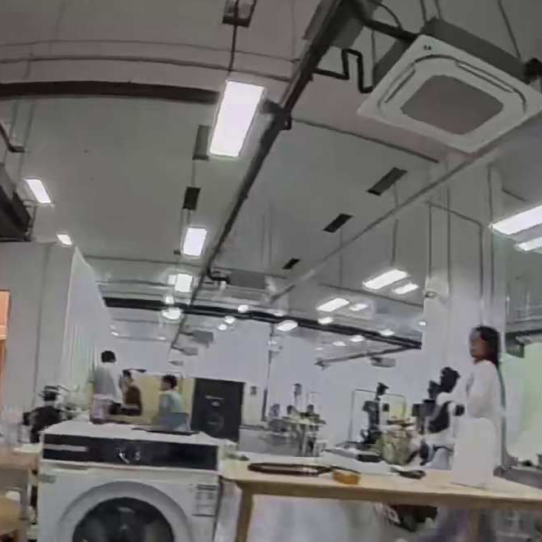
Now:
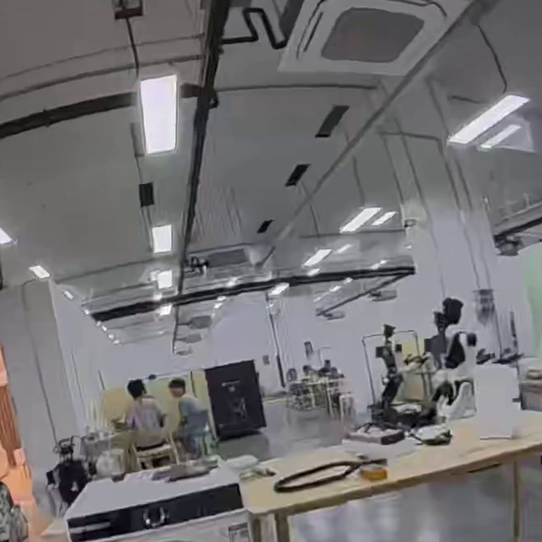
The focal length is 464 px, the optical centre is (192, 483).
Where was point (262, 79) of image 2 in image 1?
[336, 121]
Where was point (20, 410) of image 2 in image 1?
[7, 366]
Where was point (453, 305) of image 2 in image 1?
[450, 375]
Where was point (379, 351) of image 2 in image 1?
[366, 405]
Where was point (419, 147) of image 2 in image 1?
[461, 227]
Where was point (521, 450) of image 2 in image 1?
[489, 498]
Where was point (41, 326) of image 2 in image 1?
[53, 290]
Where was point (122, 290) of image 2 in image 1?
[138, 283]
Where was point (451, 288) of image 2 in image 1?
[452, 361]
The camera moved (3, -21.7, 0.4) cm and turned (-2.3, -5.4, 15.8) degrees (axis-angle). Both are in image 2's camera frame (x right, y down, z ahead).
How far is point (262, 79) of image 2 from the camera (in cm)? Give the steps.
In image 1: (336, 121)
Lens distortion: too large to triangulate
Depth by eye ~ 459.6 cm
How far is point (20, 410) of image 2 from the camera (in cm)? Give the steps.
In image 1: (7, 366)
Lens distortion: too large to triangulate
Depth by eye ~ 611.9 cm
